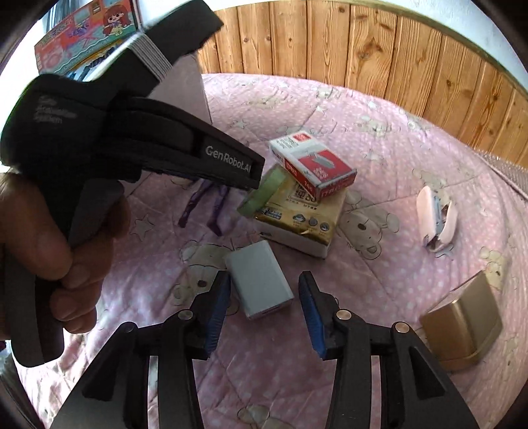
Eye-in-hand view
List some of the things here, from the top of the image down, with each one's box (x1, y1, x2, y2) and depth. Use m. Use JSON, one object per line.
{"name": "red and white box", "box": [269, 131, 357, 201], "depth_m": 0.130}
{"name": "white box", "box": [224, 241, 294, 319], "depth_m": 0.111}

